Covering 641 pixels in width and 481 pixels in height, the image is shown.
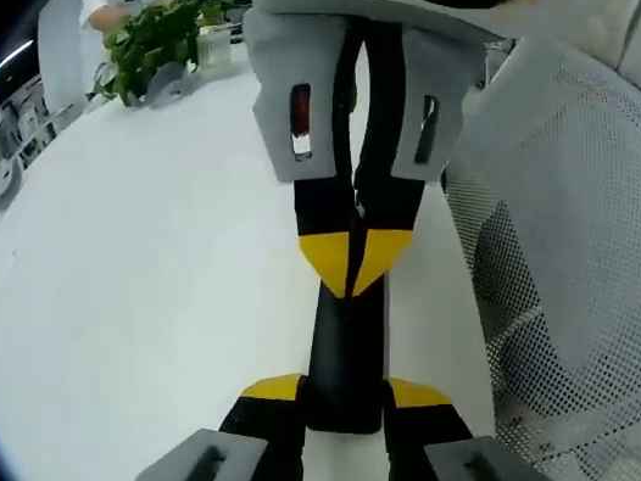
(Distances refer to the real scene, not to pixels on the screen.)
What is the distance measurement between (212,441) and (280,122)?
0.333ft

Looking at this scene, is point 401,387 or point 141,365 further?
point 141,365

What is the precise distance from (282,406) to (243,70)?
714 mm

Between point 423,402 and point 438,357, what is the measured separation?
6.9 cm

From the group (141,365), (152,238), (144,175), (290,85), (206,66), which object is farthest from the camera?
(206,66)

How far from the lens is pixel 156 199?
0.710 feet

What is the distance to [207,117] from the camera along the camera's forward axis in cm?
33.6

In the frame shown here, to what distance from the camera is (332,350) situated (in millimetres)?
125

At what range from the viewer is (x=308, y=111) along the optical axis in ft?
0.258

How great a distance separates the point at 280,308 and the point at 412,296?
83 mm

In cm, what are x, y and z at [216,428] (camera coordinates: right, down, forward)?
(-5.9, 9.8, 10.2)

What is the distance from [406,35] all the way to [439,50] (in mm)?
13

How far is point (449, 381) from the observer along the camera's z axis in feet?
0.386

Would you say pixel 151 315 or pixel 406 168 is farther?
pixel 151 315

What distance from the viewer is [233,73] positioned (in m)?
0.524

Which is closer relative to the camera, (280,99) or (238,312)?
(280,99)

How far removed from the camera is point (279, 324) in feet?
0.471

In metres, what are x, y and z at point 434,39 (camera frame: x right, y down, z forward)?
(0.036, -0.069, 0.061)

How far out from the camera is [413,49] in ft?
0.209

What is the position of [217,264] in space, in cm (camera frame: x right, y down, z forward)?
(-7.2, 1.6, 16.9)

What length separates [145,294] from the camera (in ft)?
0.499

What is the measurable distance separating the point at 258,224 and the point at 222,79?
1.661 ft

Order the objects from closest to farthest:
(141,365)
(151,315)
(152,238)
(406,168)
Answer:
(406,168) < (141,365) < (151,315) < (152,238)
